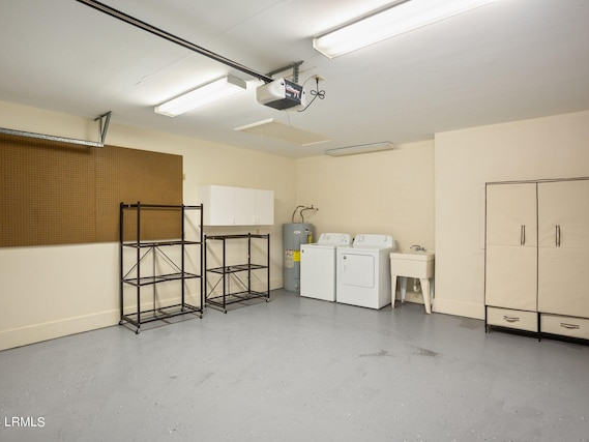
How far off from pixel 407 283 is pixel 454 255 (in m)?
1.03

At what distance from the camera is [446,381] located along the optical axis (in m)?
2.76

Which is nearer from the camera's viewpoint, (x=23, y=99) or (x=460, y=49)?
(x=460, y=49)

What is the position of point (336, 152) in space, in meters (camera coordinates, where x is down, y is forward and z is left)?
(-1.16, 5.84, -0.72)

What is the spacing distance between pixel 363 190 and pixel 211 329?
11.2 feet

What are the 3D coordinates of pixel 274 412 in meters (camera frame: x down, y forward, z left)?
(1.29, 2.31, 0.13)

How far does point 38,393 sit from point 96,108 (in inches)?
106

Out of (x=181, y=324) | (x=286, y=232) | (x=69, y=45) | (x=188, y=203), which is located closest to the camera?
(x=69, y=45)

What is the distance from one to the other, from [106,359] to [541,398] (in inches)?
142

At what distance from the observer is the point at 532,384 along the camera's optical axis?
107 inches

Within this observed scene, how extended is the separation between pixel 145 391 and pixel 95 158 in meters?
2.80

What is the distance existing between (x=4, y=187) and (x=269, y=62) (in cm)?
300

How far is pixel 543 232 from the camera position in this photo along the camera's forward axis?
371 centimetres

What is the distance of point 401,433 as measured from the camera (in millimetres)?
2089

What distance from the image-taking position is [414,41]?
88.0 inches

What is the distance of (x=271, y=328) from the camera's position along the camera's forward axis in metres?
4.07

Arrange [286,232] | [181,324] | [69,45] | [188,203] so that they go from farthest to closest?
[286,232] > [188,203] > [181,324] > [69,45]

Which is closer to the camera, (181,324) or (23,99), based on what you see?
(23,99)

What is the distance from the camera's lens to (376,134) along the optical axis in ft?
15.6

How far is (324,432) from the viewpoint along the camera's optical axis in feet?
6.89

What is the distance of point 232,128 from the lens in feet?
14.8

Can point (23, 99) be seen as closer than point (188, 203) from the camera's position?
Yes

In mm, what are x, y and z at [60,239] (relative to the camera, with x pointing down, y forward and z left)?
(208, 3810, 2598)
